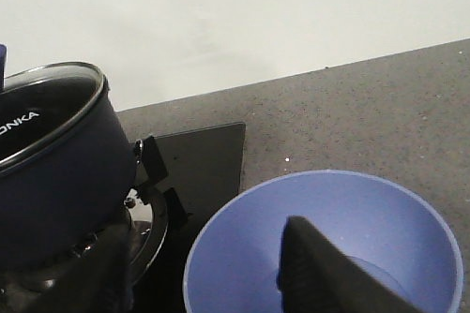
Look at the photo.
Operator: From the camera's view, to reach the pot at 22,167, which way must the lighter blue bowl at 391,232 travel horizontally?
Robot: Left.
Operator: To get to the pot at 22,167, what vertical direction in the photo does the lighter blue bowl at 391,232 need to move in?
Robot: Up.
